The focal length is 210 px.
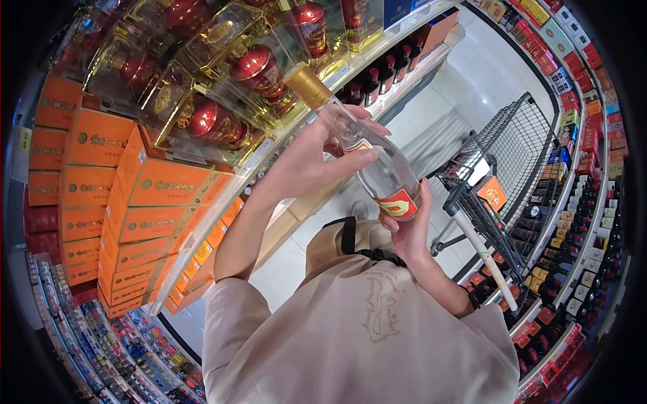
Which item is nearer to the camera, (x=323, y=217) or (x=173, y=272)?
(x=173, y=272)

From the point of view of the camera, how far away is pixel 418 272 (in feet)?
1.052

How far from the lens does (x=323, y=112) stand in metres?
0.216

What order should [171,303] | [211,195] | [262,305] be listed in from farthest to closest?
[171,303]
[211,195]
[262,305]

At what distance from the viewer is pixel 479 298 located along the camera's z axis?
954 mm

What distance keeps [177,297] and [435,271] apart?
1.102 m

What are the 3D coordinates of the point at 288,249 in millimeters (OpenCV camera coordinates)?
(-239, 349, 1487)

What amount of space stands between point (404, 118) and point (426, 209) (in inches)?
50.01

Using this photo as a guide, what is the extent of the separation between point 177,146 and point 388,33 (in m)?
0.621

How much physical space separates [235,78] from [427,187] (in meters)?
0.385

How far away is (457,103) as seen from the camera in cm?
122.7

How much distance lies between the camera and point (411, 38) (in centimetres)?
61.0

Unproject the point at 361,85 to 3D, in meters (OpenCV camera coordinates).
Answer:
(0.157, -0.449, 0.697)

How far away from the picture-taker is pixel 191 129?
0.324 m

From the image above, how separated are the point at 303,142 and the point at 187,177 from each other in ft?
1.021

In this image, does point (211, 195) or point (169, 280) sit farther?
point (169, 280)

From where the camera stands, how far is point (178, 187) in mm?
367

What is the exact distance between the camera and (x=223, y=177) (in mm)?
493

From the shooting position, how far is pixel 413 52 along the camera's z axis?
0.656 meters

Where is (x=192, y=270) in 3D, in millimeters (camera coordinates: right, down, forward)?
(-564, 298, 747)

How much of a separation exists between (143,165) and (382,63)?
0.812 m

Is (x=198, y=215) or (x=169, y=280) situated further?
(x=169, y=280)

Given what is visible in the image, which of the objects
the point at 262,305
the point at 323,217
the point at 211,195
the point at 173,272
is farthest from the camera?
the point at 323,217
